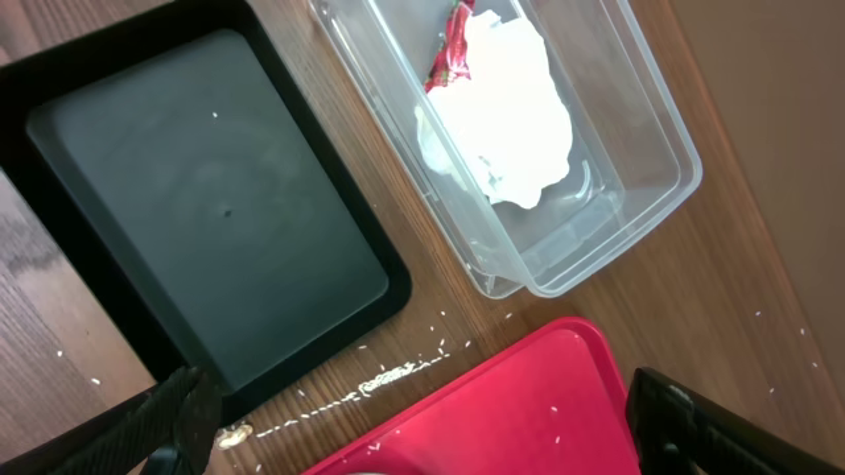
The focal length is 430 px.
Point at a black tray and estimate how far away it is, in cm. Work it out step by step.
Location: (172, 164)
Edge pixels: (90, 35), (312, 368)
Size in pixels = √((312 − 90)² + (368 − 35)²) = 400 px
Real size ≈ 27.7 cm
Depth = focal length × real size ÷ size in pixels = 430 × 27.7 ÷ 400 = 29.8 cm
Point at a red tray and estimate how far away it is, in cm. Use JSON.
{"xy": [526, 417], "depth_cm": 40.5}
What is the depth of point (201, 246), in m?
0.33
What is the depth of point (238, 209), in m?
0.33
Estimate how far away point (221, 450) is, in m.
0.33
